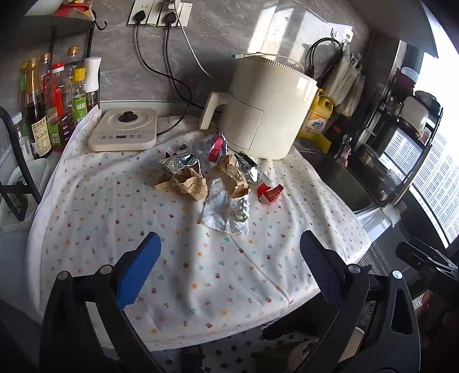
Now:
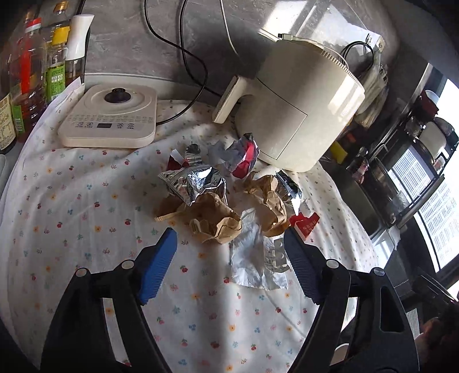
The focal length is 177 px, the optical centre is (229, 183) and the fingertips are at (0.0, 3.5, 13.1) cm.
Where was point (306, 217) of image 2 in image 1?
[271, 188]
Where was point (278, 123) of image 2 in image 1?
[244, 122]
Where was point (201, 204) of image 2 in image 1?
[184, 177]
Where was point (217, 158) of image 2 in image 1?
[198, 150]
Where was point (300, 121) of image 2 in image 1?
[259, 117]
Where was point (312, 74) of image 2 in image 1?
[262, 80]
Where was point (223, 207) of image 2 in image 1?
[195, 174]
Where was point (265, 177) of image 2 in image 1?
[226, 156]
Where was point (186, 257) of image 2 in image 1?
[173, 209]
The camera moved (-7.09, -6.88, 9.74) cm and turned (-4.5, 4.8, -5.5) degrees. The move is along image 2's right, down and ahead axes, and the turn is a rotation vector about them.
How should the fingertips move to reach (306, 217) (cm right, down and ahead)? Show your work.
Same point in image 1: (271, 188)
Lens distortion: too large to triangulate
Depth by eye ≈ 26.7 cm
Right of the camera ≈ 12.7 cm
Down from the camera ≈ 5.6 cm
Offset = (right, down, depth) - fingertips = (12.7, 5.6, 26.7) - (0.0, 3.5, 13.1) = (12.7, 2.1, 13.6) cm
Would closing now pinch that exact spot? no
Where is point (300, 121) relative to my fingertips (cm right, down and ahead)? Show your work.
Same point in image 1: (259, 117)
Lens distortion: too large to triangulate
Depth by eye ≈ 27.9 cm
Right of the camera ≈ 12.5 cm
Down from the camera ≈ -11.0 cm
Offset = (right, down, depth) - fingertips = (12.5, -11.0, 27.9) - (0.0, 3.5, 13.1) = (12.5, -14.5, 14.8) cm
Would closing now pinch that exact spot? no
